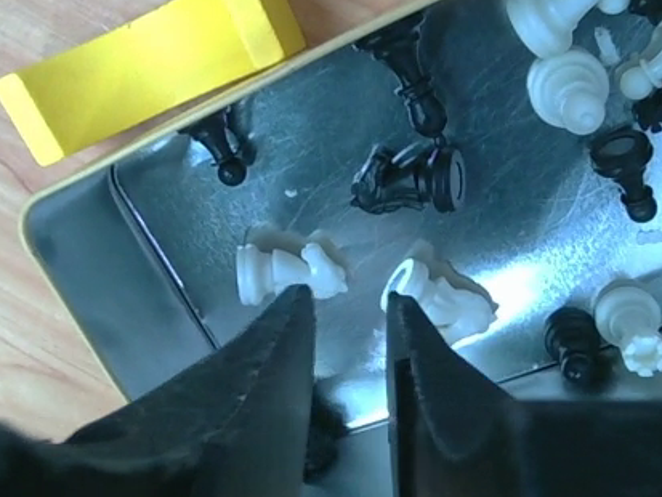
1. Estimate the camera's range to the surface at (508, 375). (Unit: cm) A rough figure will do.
21 centimeters.
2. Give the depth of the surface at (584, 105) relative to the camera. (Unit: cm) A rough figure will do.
17 centimeters.
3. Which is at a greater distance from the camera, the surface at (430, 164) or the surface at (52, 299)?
The surface at (52, 299).
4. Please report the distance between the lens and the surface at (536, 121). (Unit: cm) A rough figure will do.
18 centimeters.
